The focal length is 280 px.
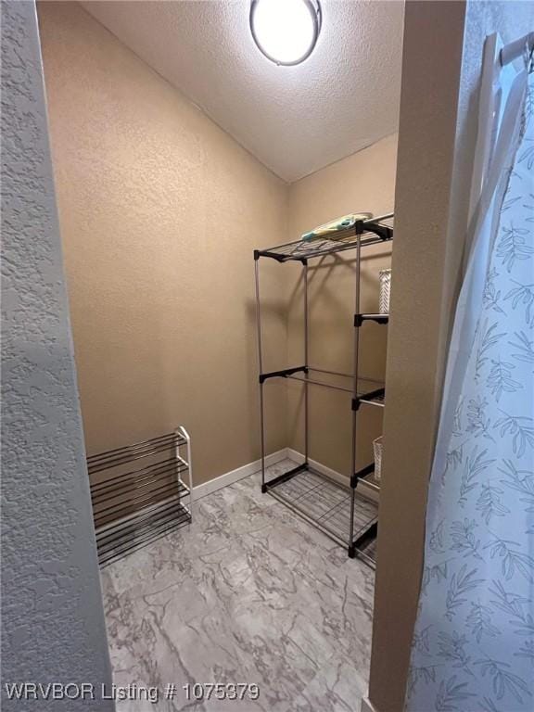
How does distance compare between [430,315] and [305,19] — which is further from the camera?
[305,19]

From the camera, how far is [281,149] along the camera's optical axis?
5.49 ft

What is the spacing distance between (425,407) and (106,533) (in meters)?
1.68

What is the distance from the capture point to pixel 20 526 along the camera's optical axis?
295 mm

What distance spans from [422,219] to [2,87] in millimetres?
619

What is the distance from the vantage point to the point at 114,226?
53.4 inches

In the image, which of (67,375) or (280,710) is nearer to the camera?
(67,375)

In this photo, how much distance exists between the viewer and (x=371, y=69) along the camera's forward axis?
1142 millimetres

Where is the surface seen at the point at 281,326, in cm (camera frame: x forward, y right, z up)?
(211, 11, 22)

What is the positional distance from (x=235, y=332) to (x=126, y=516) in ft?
4.00

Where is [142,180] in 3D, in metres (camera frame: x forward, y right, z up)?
(1.40, -0.62, 0.87)

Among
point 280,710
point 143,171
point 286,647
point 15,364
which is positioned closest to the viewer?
point 15,364

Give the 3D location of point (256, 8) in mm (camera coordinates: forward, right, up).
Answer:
(1037, -39, 1273)

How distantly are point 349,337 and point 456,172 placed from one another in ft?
4.17

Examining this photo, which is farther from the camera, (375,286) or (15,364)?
(375,286)

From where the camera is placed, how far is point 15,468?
0.94 feet

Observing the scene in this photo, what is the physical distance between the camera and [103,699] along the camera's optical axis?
0.39 metres

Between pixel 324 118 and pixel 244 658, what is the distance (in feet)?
7.55

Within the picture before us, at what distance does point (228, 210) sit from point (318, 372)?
118cm

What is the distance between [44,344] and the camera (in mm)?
295

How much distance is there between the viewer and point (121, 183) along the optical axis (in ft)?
4.43

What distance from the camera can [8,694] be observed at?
0.99 feet

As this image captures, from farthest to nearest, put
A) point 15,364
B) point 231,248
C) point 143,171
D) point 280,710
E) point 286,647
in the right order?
point 231,248
point 143,171
point 286,647
point 280,710
point 15,364
